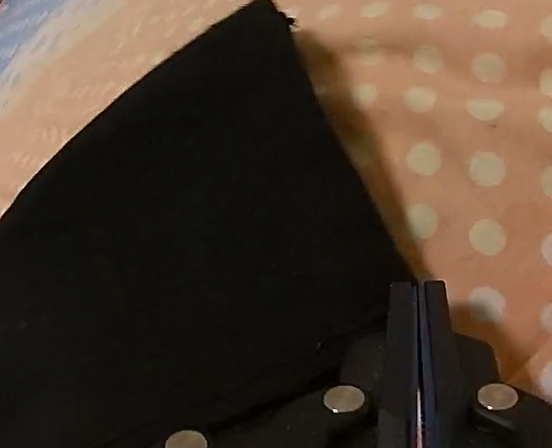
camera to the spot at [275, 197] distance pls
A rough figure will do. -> Roughly 150 millimetres.
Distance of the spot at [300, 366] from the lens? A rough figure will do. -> Roughly 127 millimetres.
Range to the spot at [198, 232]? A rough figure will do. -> Roughly 160 millimetres.
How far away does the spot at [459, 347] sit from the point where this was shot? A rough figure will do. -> Roughly 89 millimetres.
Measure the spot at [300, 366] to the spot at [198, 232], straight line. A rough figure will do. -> Roughly 56 millimetres.
